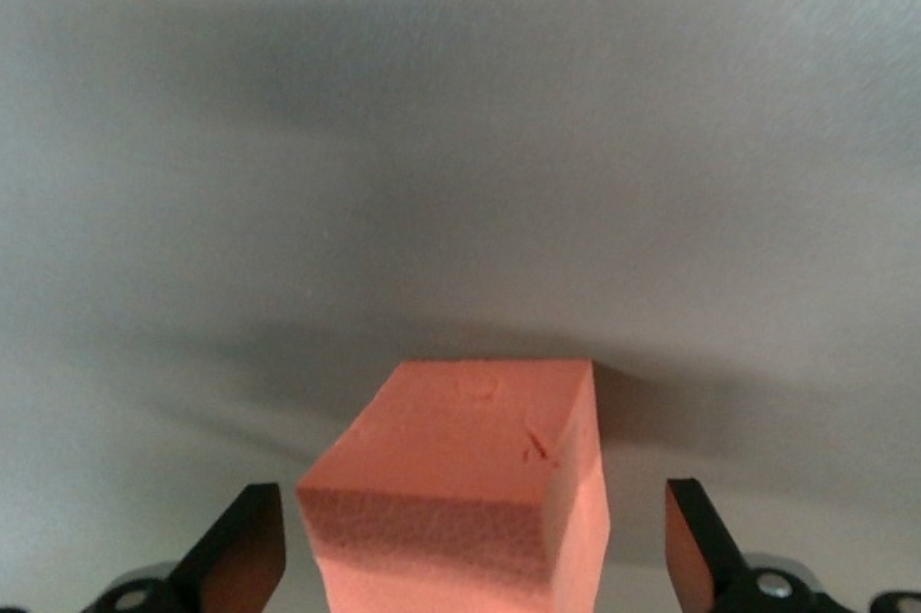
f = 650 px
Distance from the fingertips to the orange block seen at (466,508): 40 mm.
